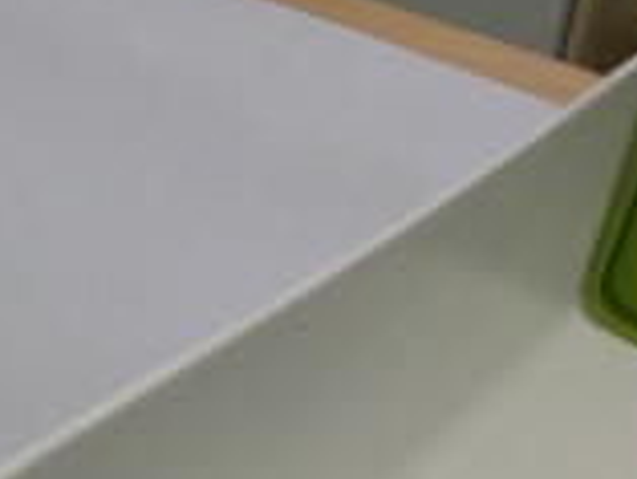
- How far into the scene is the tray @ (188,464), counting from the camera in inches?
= 6
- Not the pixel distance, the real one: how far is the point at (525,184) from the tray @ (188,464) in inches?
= 5
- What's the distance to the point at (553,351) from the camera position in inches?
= 12
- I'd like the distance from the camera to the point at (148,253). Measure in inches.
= 13
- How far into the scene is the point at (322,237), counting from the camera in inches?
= 14
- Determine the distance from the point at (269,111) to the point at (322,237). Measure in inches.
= 4
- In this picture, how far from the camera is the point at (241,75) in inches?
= 18
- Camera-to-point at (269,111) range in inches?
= 17
